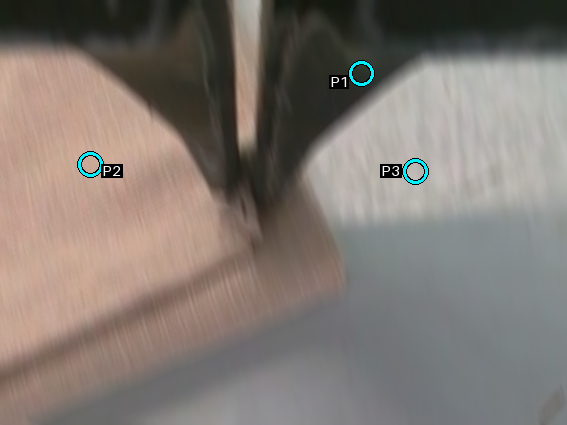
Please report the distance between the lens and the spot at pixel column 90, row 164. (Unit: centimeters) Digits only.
17.6
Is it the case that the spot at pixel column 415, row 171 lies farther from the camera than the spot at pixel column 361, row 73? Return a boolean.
True
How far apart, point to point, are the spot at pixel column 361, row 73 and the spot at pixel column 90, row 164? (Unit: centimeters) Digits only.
10.8
